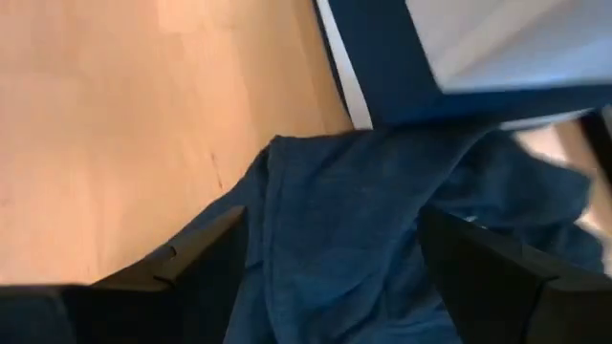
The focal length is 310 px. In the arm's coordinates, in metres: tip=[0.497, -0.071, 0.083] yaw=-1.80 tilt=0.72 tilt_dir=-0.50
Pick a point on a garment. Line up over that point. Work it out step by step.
Garment: at (334, 238)
Where the gripper would land: (307, 238)
Offset right in the image ≈ 0.012 m
Offset up in the image ≈ 0.000 m
Image right, in the arm's axes = (cos(yaw), sin(yaw)) = (cos(-1.80), sin(-1.80)) = (-0.227, -0.974)
Image up, in the arm's axes = (-sin(yaw), cos(yaw)) = (0.974, -0.227)
Move = offset right × image right + offset up × image up = 0.012 × (-0.227, -0.974) + 0.000 × (0.974, -0.227) = (-0.003, -0.012) m
New position = tip + move = (0.497, -0.071) + (-0.003, -0.012) = (0.494, -0.083) m
Length of the move = √((-0.003)² + (-0.012)²) = 0.012 m
Already lined up (within 0.02 m)? 0.012 < 0.02, so yes
